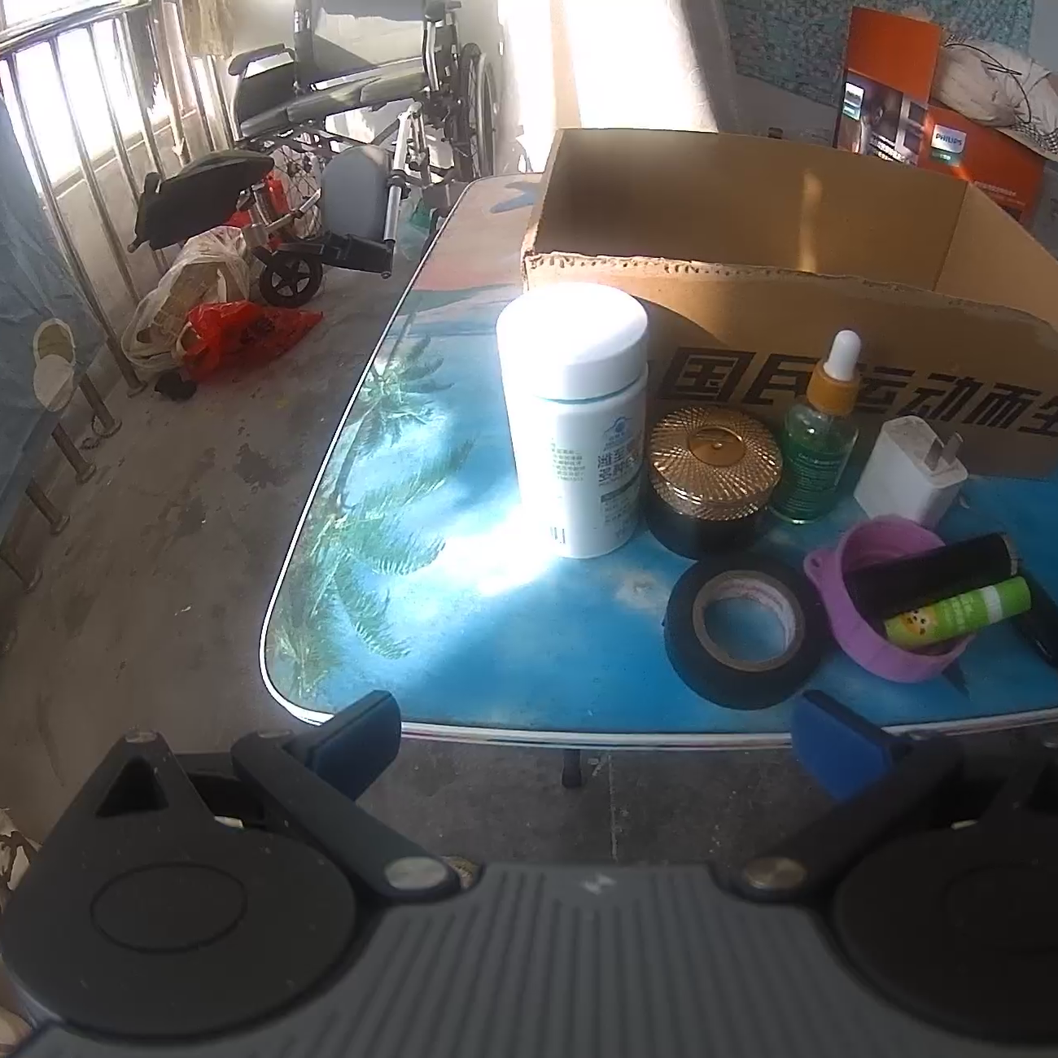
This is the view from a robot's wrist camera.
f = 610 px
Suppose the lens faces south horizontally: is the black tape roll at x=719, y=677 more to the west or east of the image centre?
West

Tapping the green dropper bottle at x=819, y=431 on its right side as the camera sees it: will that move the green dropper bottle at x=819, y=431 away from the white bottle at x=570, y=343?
No

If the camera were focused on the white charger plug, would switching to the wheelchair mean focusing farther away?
Yes

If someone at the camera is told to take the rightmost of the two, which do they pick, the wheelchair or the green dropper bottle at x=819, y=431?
The green dropper bottle

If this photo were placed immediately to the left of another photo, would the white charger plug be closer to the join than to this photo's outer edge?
Yes

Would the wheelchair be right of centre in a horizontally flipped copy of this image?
Yes

